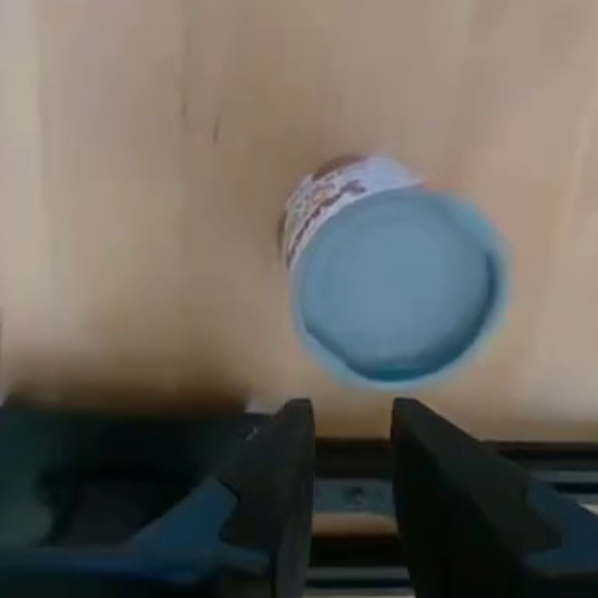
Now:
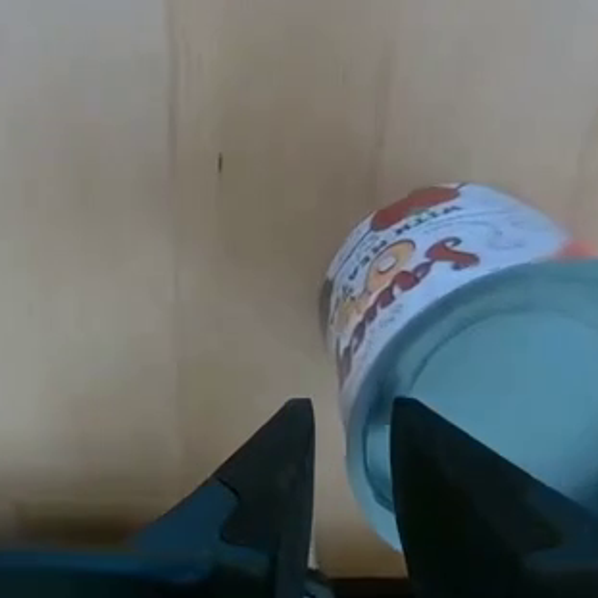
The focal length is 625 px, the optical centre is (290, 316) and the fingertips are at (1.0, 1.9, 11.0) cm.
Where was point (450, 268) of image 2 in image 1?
[351, 194]
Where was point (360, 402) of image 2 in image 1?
[296, 279]
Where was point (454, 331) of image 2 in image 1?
[351, 232]
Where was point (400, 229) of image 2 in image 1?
[328, 178]
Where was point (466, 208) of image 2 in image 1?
[367, 166]
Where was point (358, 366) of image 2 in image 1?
[295, 250]
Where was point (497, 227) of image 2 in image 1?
[381, 175]
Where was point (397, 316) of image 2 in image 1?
[318, 221]
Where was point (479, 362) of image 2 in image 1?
[373, 254]
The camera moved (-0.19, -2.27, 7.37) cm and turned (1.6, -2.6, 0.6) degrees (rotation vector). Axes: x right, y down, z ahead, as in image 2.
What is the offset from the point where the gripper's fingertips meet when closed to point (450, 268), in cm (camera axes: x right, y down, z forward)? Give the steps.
Match in image 1: (351, 194)
Lens distortion: small
With the camera's turn undone = (351, 194) rotated by (-1.6, 2.6, -0.6) degrees = (378, 211)
Disparity in x = 378 - 450 = -72 px
Pixels from centre = 378 - 290 = 88 px
Depth = (focal length * move right - pixels from centre * move ahead) / disparity = (625 * (-0.19) - 88 * 7.37) / (-72) = (-118.75 - 648.56) / (-72) = -767.31 / (-72) = 10.7 cm
Right of the camera = (x - centre x) * depth / focal length = (450 - 290) * 10.7 / 625 = 2.7 cm
Down from the camera = (y - centre y) * depth / focal length = (268 - 316) * 10.7 / 625 = -0.8 cm
From the fingertips = (right, down, depth) - fingertips = (2.7, -0.8, 10.7) - (1.0, 1.9, 11.0) = (1.7, -2.7, -0.3) cm
Between the fingers? no
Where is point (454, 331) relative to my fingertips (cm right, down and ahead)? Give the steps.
Match in image 1: (351, 232)
Lens distortion: small
With the camera's turn undone = (351, 232) rotated by (-1.6, 2.6, -0.6) degrees = (379, 249)
Disparity in y = 249 - 331 = -82 px
Pixels from centre = 249 - 316 = -67 px
Depth = (focal length * move down - pixels from centre * move ahead) / disparity = (625 * (-2.27) - (-67) * 7.37) / (-82) = (-1418.75 - (-493.79)) / (-82) = -924.96 / (-82) = 11.3 cm
Right of the camera = (x - centre x) * depth / focal length = (454 - 290) * 11.3 / 625 = 3.0 cm
Down from the camera = (y - centre y) * depth / focal length = (331 - 316) * 11.3 / 625 = 0.3 cm
From the fingertips = (right, down, depth) - fingertips = (3.0, 0.3, 11.3) - (1.0, 1.9, 11.0) = (2.0, -1.6, 0.3) cm
Between the fingers? maybe
